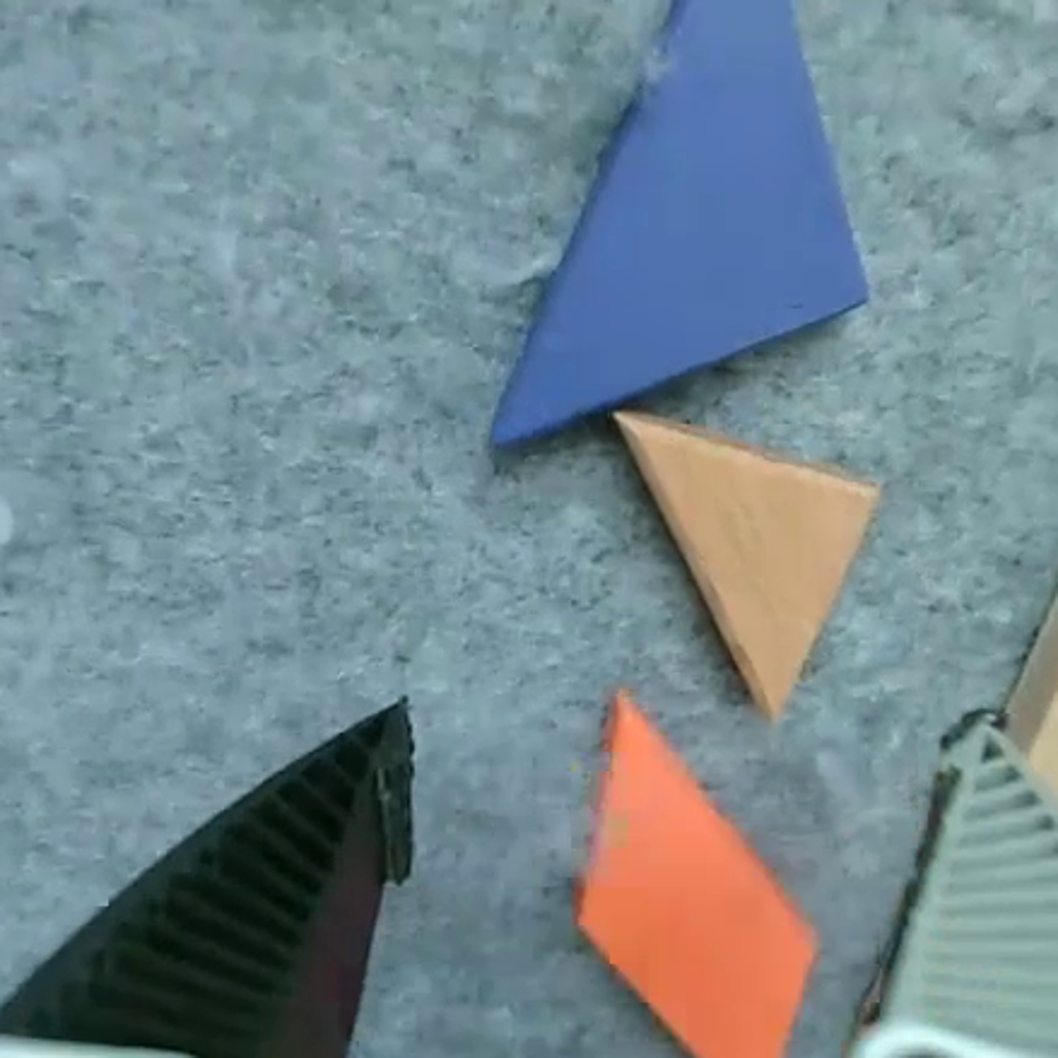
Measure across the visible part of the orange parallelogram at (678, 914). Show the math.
True size ≈ 2.6 cm
Edge pixels: (612, 967), (756, 853)
Size in pixels = sqrt((756 - 612)^2 + (967 - 853)^2) = 184 px
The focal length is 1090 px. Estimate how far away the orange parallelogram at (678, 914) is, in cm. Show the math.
Distance from the camera = focal length * true size / size in pixels = 1090 * 2.6 / 184 = 15.4 cm
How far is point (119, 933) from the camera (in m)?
0.091
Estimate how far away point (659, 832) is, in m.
0.150
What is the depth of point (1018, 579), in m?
0.147
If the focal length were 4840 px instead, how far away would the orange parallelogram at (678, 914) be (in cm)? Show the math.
Distance from the camera = focal length * true size / size in pixels = 4840 * 2.6 / 184 = 68.4 cm
